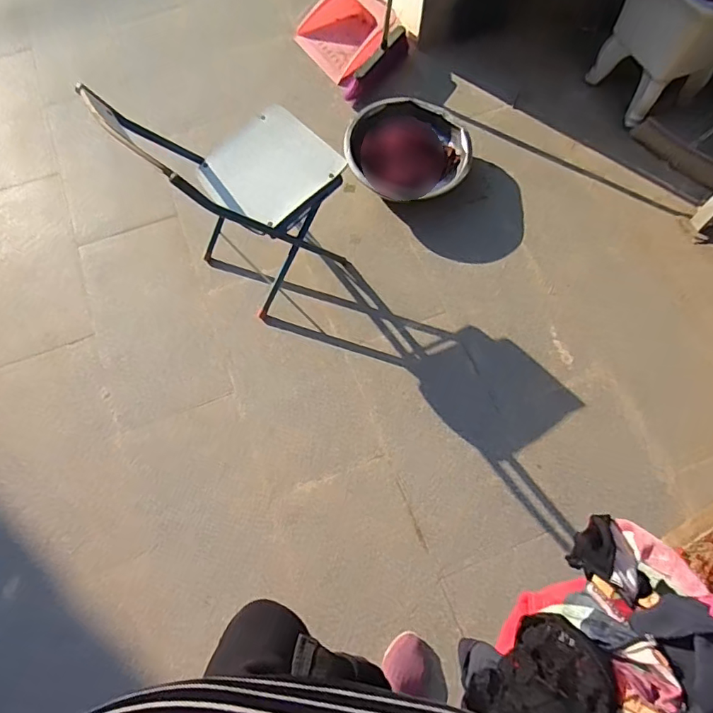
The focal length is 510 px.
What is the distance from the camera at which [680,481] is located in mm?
1242

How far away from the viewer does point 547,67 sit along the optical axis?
1763mm

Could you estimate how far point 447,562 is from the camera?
1.16 m

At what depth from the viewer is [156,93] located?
1713 millimetres

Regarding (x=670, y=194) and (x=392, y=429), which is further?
(x=670, y=194)

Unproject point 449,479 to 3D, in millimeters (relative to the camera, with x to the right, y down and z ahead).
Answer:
(225, 299, 1225)

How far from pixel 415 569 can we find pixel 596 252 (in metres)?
1.02

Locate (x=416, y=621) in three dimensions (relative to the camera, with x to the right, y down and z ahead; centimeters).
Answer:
(13.2, 57.7, 110.1)

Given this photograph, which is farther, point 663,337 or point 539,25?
point 539,25

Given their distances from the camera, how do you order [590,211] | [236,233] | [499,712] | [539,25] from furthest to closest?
1. [539,25]
2. [590,211]
3. [236,233]
4. [499,712]

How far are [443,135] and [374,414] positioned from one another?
897 mm

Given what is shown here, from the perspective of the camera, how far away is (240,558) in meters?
1.15

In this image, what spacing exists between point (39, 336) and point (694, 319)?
1796 mm

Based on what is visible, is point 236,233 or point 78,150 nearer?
point 236,233

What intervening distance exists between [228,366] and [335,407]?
0.30 m

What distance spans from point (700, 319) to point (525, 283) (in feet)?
1.59

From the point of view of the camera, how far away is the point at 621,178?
5.429 feet

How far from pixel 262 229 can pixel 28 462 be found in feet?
2.74

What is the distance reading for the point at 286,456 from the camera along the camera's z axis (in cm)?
124.8

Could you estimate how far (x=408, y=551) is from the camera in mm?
1165

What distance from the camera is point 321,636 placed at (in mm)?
1105

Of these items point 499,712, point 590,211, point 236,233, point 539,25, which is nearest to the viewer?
point 499,712

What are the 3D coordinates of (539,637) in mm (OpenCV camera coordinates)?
(146, 225, 404)
